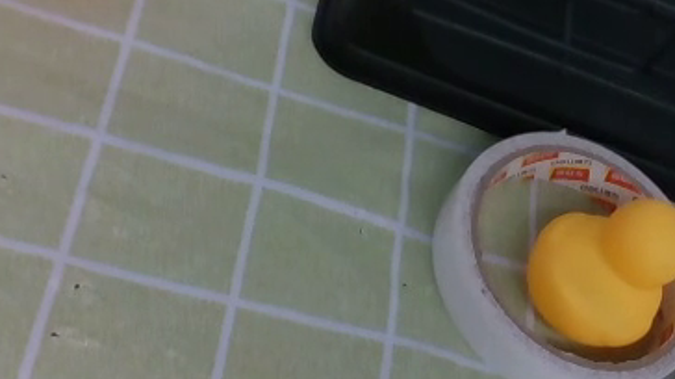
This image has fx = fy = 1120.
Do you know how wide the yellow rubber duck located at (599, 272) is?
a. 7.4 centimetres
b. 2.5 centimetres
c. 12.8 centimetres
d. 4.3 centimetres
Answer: d
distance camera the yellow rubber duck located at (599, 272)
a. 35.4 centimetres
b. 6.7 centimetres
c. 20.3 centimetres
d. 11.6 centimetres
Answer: a
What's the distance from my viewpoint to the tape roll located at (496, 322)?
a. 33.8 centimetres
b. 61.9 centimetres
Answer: a
